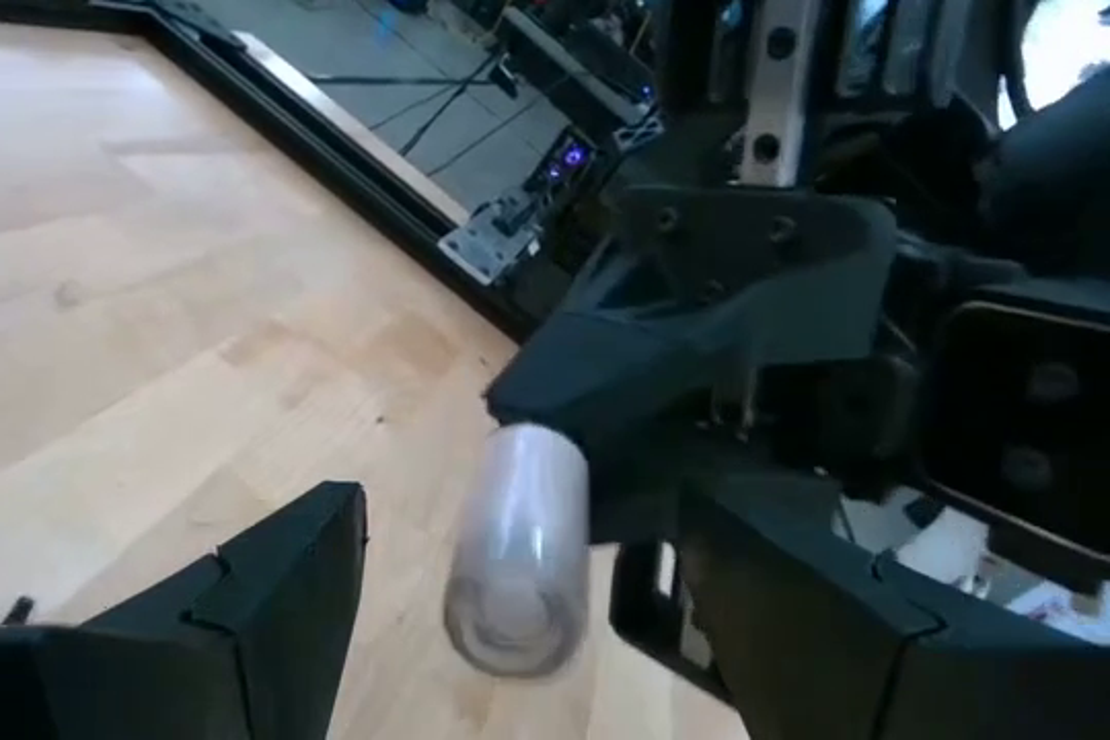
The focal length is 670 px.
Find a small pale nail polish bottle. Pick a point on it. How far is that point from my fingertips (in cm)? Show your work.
Where the fingertips would meet: pixel (519, 493), depth ~ 11.0 cm
Small pale nail polish bottle: pixel (519, 545), depth ~ 8.9 cm
Ahead = object depth - fingertip depth = 8.9 - 11.0 = -2.1 cm
Right of the fingertips ~ -0.2 cm
Down from the fingertips ~ 0.3 cm
Distance = sqrt(ahead**2 + right**2 + down**2) = sqrt((-2.1)**2 + (-0.2)**2 + 0.3**2) = 2.1 cm
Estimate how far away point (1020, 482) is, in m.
0.131
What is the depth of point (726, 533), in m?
0.089
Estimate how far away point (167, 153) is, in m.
0.409
